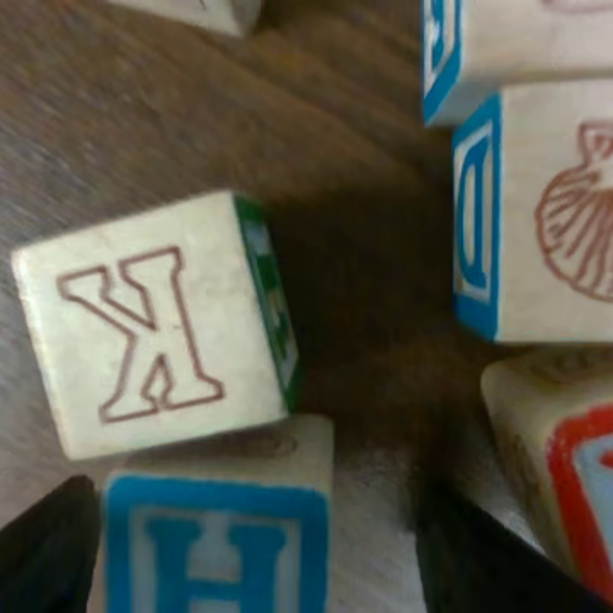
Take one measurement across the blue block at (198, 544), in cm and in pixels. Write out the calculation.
Actual size ≈ 2.9 cm
Opposite edges: (106, 544), (327, 544)
Size in the image = 327 − 106 = 221 px
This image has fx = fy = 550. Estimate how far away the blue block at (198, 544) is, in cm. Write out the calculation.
Distance = focal length × actual size ÷ size in the image = 550 × 2.9 ÷ 221 = 7.2 cm
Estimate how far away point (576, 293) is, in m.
0.065
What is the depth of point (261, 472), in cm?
7.3
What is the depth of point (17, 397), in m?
0.110
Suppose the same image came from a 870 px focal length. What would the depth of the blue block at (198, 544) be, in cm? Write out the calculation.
Distance = focal length × actual size ÷ size in the image = 870 × 2.9 ÷ 221 = 11.4 cm
